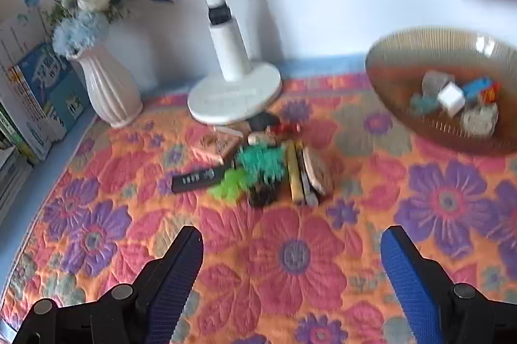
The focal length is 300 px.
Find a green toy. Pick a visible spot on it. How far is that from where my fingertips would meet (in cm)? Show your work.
Where the fingertips would meet: at (291, 234), depth ~ 12.9 cm
Green toy: at (263, 164), depth ~ 29.9 cm
Forward = object depth - fingertip depth = 29.9 - 12.9 = 17.0 cm
Right of the fingertips ~ -2.7 cm
Down from the fingertips ~ -2.4 cm
Straight-line distance = sqrt(forward**2 + right**2 + down**2) = sqrt(17.0**2 + (-2.7)**2 + (-2.4)**2) = 17.4 cm
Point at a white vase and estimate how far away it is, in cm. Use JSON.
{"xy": [115, 96], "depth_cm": 43.7}
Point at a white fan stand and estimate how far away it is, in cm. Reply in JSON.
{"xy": [238, 94], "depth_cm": 44.7}
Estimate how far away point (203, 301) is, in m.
0.236
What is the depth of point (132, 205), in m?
0.335
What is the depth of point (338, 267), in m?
0.243
